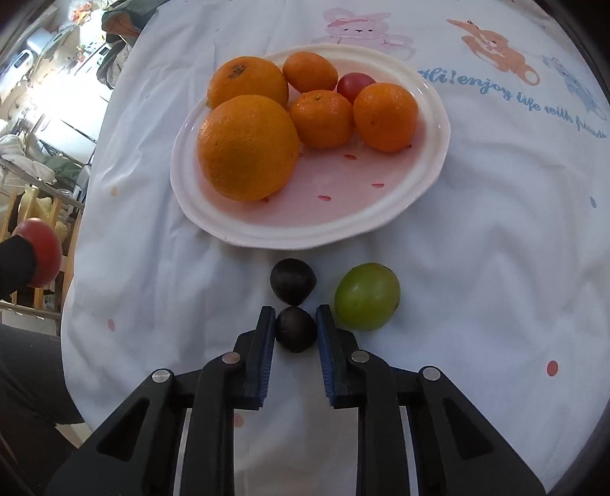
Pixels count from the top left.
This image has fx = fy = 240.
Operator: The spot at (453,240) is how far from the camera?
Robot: Around 105 millimetres.
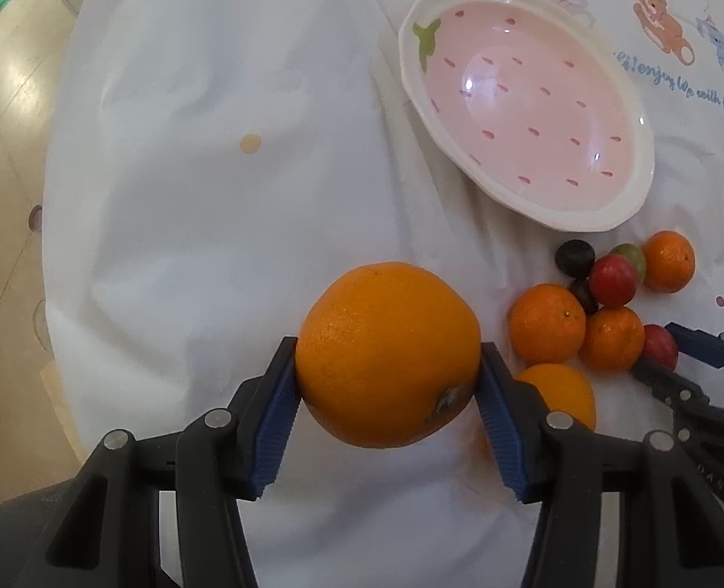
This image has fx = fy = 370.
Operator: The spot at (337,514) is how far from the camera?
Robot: Around 157 millimetres.
